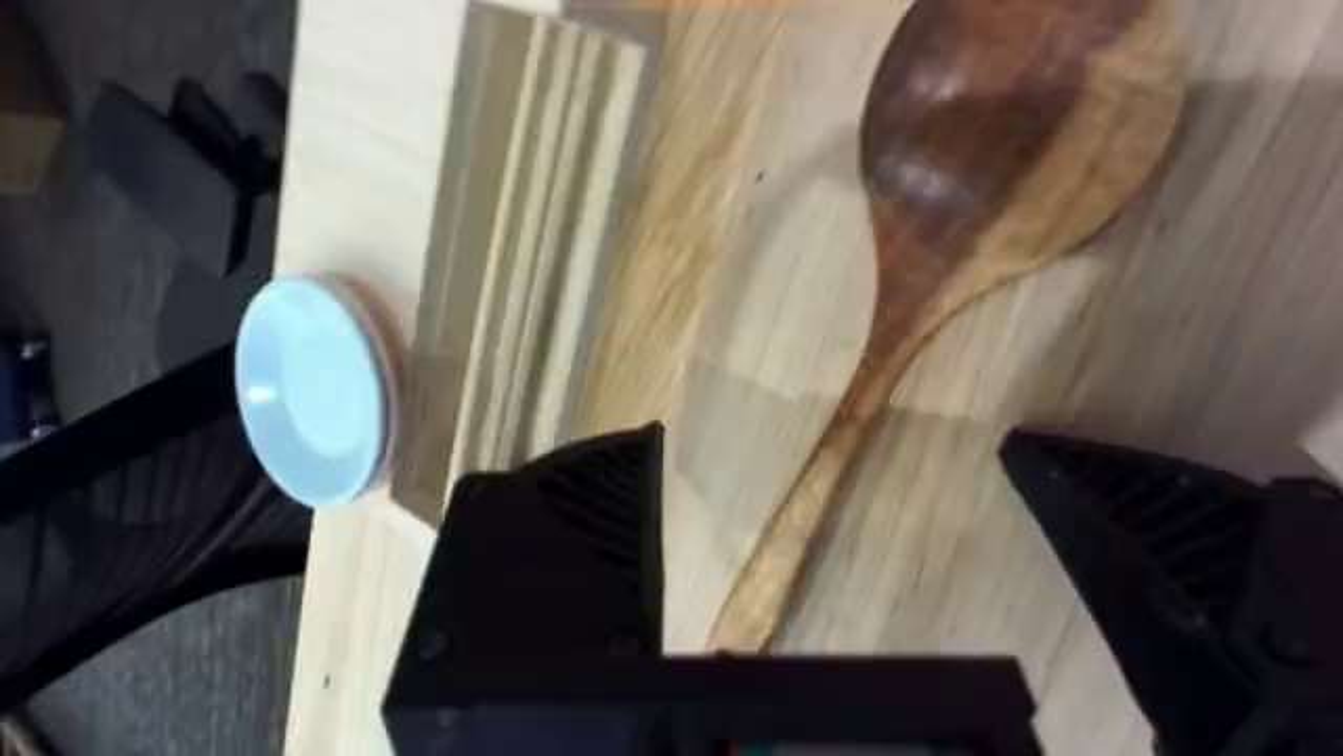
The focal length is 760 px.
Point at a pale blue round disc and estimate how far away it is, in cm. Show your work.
Position in the image: (311, 391)
Endpoints: (278, 280), (344, 503)
Apparent span = √((344 - 278)² + (503 - 280)²) = 233 px
Actual span ≈ 7.8 cm
Distance from the camera = focal length · actual span / apparent span = 760 · 7.8 / 233 = 25.4 cm
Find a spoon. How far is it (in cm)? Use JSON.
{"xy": [987, 127], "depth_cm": 18.7}
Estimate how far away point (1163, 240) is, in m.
0.182
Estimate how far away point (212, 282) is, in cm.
112.0
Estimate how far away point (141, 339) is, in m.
2.313
